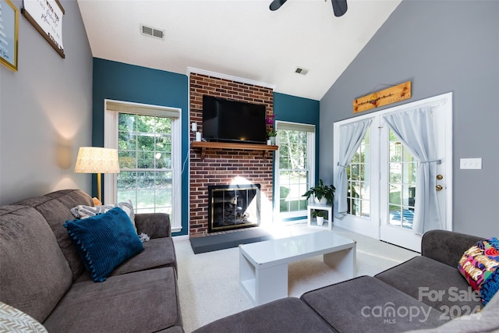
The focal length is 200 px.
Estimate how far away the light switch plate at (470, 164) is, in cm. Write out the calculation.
Opposite edges: (459, 163), (482, 163)
Actual span ≈ 25.3 cm
Span in the image = 482 - 459 = 23 px
Distance = focal length · actual span / span in the image = 200 · 25.3 / 23 = 220.0 cm
